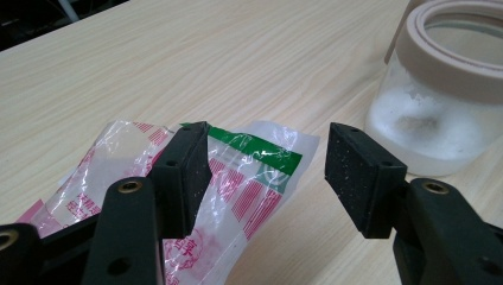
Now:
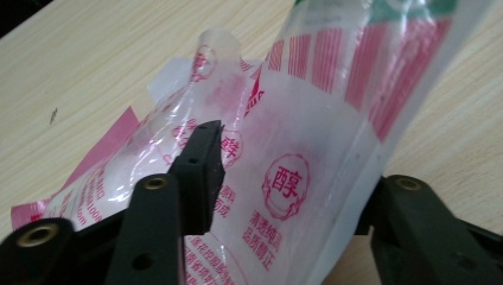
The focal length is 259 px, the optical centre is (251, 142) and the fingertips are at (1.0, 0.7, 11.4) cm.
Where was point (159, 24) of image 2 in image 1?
[69, 115]
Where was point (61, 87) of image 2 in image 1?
out of view
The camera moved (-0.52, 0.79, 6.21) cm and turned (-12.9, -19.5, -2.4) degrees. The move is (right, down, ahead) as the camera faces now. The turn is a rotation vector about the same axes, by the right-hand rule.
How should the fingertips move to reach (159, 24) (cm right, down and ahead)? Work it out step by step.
Match in image 1: (69, 115)
Lens distortion: small
With the camera's turn undone = (69, 115) rotated by (12.9, 19.5, 2.4) degrees = (176, 57)
Parallax in y = 57 - 24 = 33 px
Pixels from centre = 57 - 142 = -85 px
Depth = (focal length * move down - pixels from centre * move ahead) / parallax = (259 * 0.79 - (-85) * 6.21) / 33 = (204.61 - (-527.85)) / 33 = 732.46 / 33 = 22.2 cm
Right of the camera ~ -8.0 cm
Down from the camera ~ -10.3 cm
Offset = (right, down, depth) - fingertips = (-8.0, -10.3, 22.2) - (1.0, 0.7, 11.4) = (-9.0, -11.0, 10.8) cm
Would the fingertips close on that exact spot? no
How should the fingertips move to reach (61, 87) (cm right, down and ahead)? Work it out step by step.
Match in image 1: out of view, so can't triangulate
Estimated depth ~ 23.4 cm
Right of the camera ~ -17.5 cm
Down from the camera ~ -5.1 cm
Offset = (right, down, depth) - fingertips = (-17.5, -5.1, 23.4) - (1.0, 0.7, 11.4) = (-18.5, -5.8, 12.0) cm
Would the fingertips close on that exact spot? no
